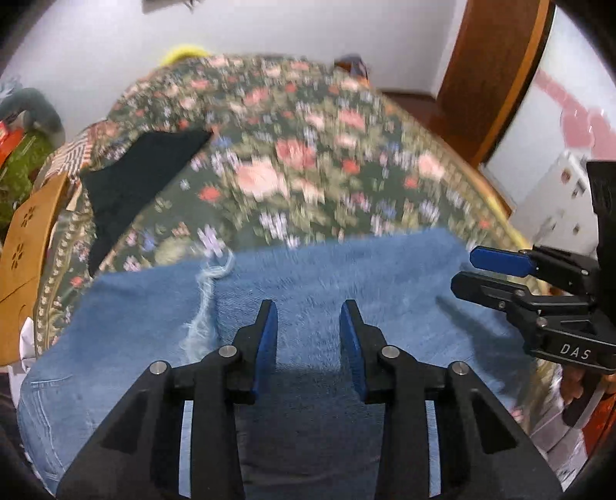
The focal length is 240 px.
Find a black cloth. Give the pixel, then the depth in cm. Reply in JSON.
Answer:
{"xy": [134, 180], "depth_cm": 29.5}

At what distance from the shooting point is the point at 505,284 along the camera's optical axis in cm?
10.0

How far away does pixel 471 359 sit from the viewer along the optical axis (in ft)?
0.442

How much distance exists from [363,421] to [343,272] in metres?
0.097

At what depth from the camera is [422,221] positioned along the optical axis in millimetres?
268

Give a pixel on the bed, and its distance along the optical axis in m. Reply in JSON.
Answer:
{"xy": [308, 162], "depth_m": 0.285}

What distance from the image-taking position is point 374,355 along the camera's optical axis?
0.076 meters

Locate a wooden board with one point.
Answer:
(27, 238)

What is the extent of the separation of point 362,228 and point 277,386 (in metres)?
0.176

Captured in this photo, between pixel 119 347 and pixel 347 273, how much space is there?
0.171 m

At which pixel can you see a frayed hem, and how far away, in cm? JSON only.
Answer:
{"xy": [209, 285], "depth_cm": 14.0}

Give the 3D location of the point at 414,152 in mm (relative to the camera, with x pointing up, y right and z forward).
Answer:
(152, 166, 326)

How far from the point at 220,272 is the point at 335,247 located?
8.1cm

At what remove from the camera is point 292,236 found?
0.210 meters

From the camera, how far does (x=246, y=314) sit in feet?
0.445

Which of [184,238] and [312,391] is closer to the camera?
[312,391]

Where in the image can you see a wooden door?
[496,77]

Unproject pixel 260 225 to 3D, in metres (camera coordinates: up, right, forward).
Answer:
(0.021, -0.044, 0.209)

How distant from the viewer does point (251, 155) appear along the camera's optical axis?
243 millimetres

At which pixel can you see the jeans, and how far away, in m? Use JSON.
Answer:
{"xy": [365, 277], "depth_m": 0.159}

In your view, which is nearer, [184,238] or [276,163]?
[184,238]

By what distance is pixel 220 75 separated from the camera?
0.441 m

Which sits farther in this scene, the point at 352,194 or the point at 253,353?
the point at 352,194
